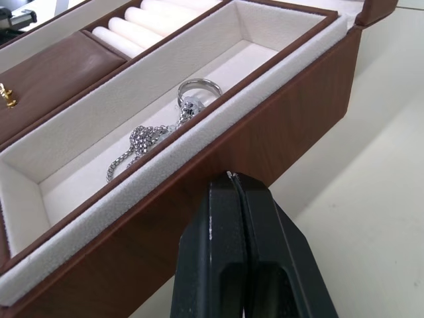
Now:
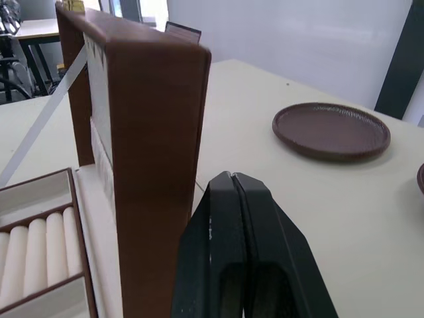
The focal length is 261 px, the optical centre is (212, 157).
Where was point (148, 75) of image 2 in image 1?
moved
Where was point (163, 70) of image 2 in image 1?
moved
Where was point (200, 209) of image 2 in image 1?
on the gripper
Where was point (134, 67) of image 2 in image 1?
moved
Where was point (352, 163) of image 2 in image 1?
out of view
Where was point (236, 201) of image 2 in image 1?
on the gripper
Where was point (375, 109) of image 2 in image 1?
out of view
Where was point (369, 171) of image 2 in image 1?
out of view
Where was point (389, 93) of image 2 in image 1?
out of view
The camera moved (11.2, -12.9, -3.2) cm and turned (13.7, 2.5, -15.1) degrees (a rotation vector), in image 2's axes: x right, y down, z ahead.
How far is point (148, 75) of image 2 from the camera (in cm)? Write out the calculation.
Same point in image 1: it moved, so can't triangulate
Depth by eye ≈ 6.8 cm
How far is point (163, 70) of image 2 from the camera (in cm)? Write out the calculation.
Same point in image 1: it moved, so can't triangulate
Depth by eye ≈ 6.8 cm
